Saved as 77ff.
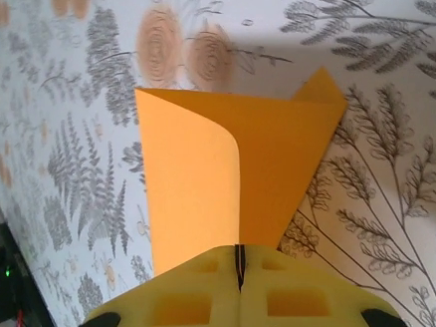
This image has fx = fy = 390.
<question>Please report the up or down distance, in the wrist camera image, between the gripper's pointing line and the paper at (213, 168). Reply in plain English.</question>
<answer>Jog 0.6 centimeters up.</answer>
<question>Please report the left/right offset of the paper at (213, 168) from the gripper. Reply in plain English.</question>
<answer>Maybe 0.8 centimeters to the left.</answer>
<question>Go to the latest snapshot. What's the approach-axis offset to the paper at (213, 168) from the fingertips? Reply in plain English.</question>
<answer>3.5 centimeters more.</answer>
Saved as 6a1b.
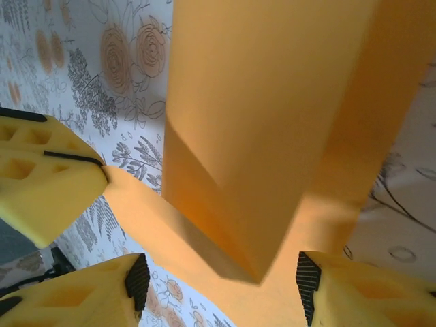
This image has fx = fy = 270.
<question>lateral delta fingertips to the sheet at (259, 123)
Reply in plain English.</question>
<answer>Approximately 1.4 centimeters to the right.</answer>
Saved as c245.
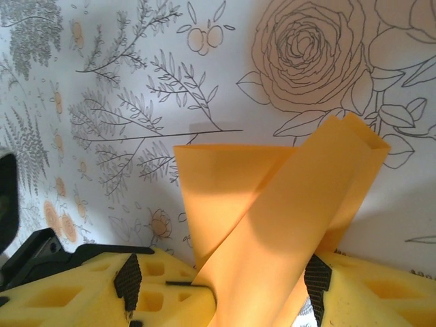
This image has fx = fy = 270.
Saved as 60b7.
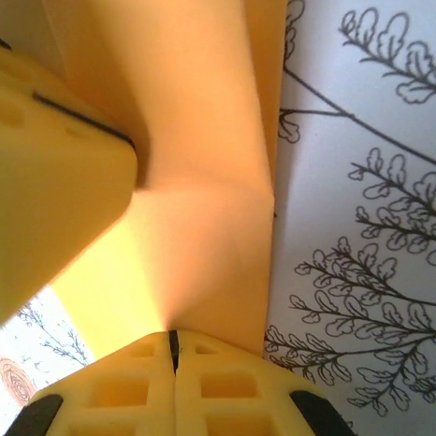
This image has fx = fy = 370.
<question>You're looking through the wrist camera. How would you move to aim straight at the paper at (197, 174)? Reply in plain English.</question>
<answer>0.4 centimeters to the right and 4.8 centimeters up.</answer>
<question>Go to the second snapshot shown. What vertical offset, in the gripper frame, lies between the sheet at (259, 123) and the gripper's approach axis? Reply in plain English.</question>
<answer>Estimate: 4.3 centimeters up.</answer>
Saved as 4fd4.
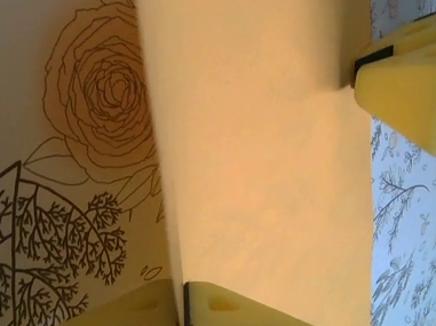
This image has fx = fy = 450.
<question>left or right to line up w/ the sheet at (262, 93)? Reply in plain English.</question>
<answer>Right.</answer>
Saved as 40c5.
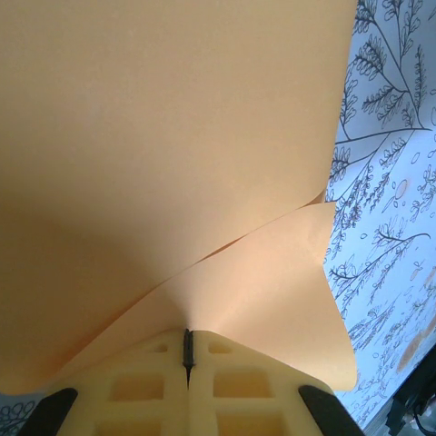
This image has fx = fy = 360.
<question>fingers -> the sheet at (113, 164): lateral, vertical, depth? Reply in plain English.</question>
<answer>You'd move 1.4 centimeters to the left, 5.3 centimeters up and 0.8 centimeters back.</answer>
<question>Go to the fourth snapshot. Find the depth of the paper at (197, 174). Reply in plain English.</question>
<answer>Its depth is about 7.1 centimeters.</answer>
